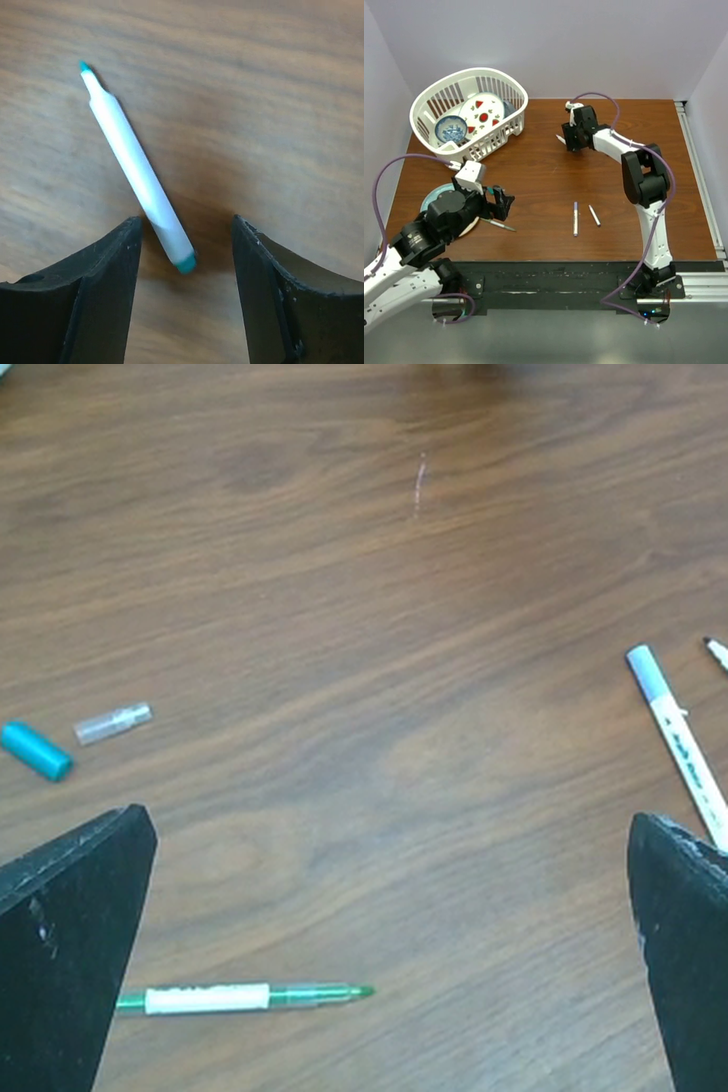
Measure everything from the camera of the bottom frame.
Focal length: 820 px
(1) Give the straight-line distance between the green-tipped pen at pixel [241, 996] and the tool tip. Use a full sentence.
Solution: The gap between the jaw tips and the green-tipped pen at pixel [241, 996] is about 22 cm.
